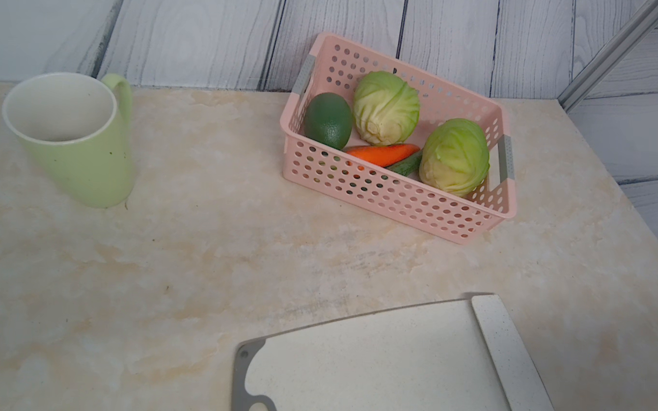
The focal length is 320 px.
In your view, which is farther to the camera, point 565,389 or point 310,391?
point 565,389

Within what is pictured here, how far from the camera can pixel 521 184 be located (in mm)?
545

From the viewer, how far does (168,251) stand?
12.95 inches

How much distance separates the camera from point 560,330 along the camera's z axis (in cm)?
41.2

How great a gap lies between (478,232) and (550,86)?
18.03 inches

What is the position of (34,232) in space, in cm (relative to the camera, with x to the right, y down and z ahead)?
(-28.7, 2.5, 30.3)

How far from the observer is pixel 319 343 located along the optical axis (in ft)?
1.05

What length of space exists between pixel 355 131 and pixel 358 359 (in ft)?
0.96

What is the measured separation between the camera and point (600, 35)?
2.079 ft

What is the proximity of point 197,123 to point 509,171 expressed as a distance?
405 millimetres

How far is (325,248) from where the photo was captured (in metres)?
0.38

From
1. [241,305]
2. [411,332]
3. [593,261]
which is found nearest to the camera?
[241,305]

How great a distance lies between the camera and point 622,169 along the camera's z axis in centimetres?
65.7

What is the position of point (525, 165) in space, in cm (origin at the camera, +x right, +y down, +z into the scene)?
(33.6, -6.1, 57.5)

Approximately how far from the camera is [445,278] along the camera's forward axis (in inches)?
15.93

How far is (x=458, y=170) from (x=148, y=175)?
1.220ft

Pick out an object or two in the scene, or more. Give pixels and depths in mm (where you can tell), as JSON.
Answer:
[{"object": "pink basket", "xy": [397, 215], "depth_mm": 419}, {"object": "empty green mug", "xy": [76, 150], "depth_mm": 264}, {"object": "avocado", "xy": [329, 119], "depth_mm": 413}, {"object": "cucumber", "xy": [404, 167]}]
